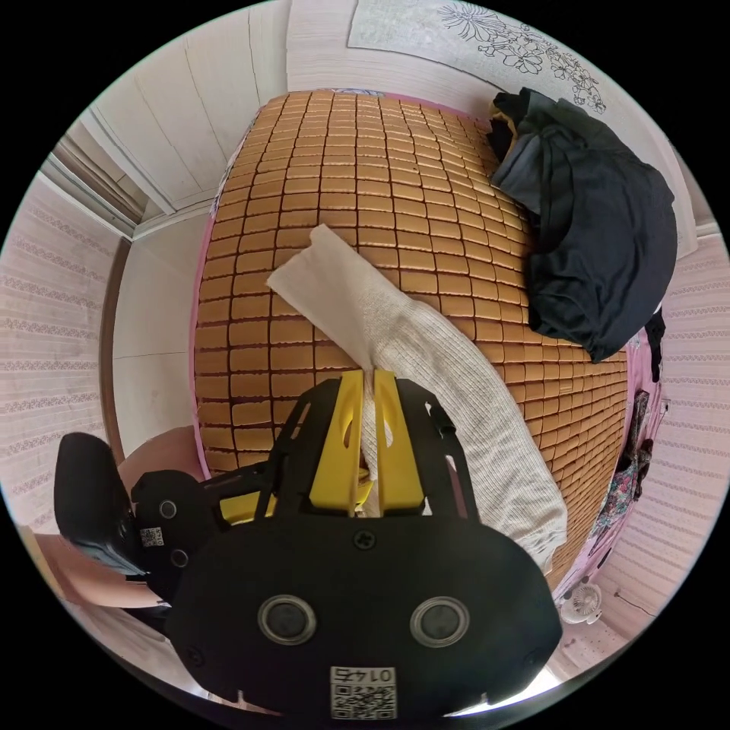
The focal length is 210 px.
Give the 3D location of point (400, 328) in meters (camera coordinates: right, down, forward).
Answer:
(0.032, -0.040, 0.200)

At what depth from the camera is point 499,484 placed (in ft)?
0.734

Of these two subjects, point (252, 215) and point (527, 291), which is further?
point (527, 291)

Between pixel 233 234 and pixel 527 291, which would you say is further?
pixel 527 291

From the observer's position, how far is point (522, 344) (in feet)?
0.773

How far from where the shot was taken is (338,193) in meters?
0.195

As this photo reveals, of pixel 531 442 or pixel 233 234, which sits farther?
pixel 531 442

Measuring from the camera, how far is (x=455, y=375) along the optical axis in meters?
0.205

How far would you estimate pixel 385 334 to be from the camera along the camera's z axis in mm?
200

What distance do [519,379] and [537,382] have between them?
3.8 centimetres

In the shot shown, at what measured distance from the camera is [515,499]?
9.00 inches

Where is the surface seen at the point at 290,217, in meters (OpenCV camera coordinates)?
(-0.083, -0.168, 0.190)

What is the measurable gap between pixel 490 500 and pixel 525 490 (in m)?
0.068

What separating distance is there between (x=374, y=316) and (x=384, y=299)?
0.020 m

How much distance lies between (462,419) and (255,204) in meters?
0.339

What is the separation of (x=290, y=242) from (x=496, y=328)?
0.835 ft

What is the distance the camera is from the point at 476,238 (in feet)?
0.729

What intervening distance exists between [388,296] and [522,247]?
238 mm

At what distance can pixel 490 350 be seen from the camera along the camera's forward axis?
0.746 ft

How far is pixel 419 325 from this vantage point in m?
0.199

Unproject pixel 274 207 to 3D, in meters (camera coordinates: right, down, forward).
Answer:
(-0.104, -0.184, 0.186)
